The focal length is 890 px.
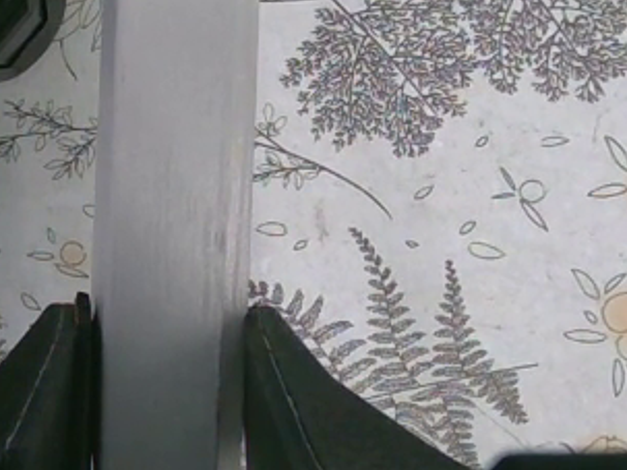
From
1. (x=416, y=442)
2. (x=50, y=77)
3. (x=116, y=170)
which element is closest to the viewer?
(x=416, y=442)

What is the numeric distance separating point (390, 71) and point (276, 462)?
0.181 metres

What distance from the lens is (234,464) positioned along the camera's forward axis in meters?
0.130

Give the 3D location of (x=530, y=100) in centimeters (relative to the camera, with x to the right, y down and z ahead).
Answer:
(5.9, -3.8, 25.7)

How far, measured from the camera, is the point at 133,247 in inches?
4.84

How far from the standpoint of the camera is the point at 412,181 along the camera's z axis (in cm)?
25.7

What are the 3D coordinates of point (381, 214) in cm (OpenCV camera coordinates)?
(1.8, -0.6, 25.7)

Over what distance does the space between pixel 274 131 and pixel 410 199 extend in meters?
0.043

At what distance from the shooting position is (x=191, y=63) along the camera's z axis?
0.123 m

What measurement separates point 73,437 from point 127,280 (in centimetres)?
3.0

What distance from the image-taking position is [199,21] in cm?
12.3

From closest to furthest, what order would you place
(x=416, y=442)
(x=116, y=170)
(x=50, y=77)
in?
(x=416, y=442), (x=116, y=170), (x=50, y=77)

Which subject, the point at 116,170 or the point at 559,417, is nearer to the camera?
the point at 116,170

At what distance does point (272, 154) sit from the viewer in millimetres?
256

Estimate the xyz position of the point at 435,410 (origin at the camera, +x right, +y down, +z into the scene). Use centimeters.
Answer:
(3.3, 4.9, 26.0)

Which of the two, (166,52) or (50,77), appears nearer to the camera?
(166,52)

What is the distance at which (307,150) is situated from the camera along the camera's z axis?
0.256 meters

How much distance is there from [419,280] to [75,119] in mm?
109

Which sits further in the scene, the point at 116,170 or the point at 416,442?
the point at 116,170

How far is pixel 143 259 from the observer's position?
0.404 ft

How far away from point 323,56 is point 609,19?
0.258ft

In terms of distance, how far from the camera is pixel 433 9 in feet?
0.839

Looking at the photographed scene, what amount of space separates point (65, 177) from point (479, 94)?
0.121 meters
